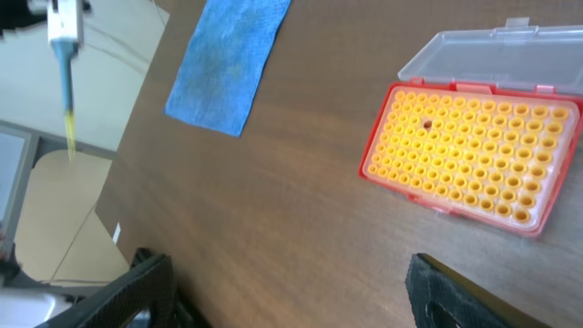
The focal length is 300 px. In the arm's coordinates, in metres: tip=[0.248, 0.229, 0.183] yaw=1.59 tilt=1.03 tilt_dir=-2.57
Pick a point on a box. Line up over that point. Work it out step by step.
Box: at (474, 159)
Where the gripper would land: (450, 267)
Offset right in the image ≈ 0.037 m
Offset up in the image ≈ 0.067 m
Image right, in the arm's axes = (cos(yaw), sin(yaw)) = (cos(1.59), sin(1.59)) = (-0.019, 1.000)
Image up, in the arm's axes = (-sin(yaw), cos(yaw)) = (-1.000, -0.019)
Move = offset right × image right + offset up × image up = 0.037 × (-0.019, 1.000) + 0.067 × (-1.000, -0.019) = (-0.068, 0.036) m
Target = tip + move = (0.248, 0.229) + (-0.068, 0.036) = (0.180, 0.265) m
Length of the move = √((-0.068)² + 0.036²) = 0.077 m
Lined up already (within 0.02 m)? 0.077 ≥ 0.02, so no
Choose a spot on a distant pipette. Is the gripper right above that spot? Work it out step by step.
Distant pipette: at (63, 46)
Where the gripper would land: (450, 267)
Offset right in the image ≈ -0.279 m
Offset up in the image ≈ 0.206 m
Image right, in the arm's axes = (cos(yaw), sin(yaw)) = (cos(1.59), sin(1.59)) = (-0.019, 1.000)
Image up, in the arm's axes = (-sin(yaw), cos(yaw)) = (-1.000, -0.019)
Move = offset right × image right + offset up × image up = -0.279 × (-0.019, 1.000) + 0.206 × (-1.000, -0.019) = (-0.201, -0.283) m
Target = tip + move = (0.248, 0.229) + (-0.201, -0.283) = (0.047, -0.054) m
Length of the move = √((-0.201)² + (-0.283)²) = 0.347 m
Lined up (within 0.02 m)? 0.347 ≥ 0.02, so no
